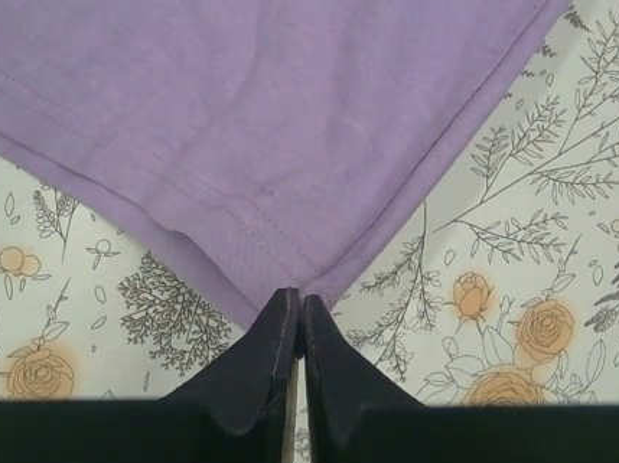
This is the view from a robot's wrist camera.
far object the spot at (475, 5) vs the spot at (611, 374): spot at (611, 374)
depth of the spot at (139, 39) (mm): 217
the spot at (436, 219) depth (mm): 243
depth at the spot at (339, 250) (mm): 225
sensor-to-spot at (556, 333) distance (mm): 257
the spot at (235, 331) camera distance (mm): 240
